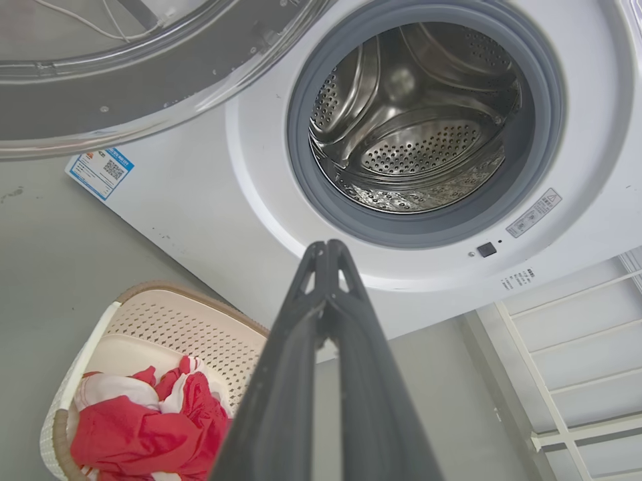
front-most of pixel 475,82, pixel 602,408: Pixel 475,82
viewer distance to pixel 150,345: 20.6 inches
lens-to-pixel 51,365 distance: 16.8 inches
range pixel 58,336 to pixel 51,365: 1.5 inches
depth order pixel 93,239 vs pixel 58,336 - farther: Pixel 93,239
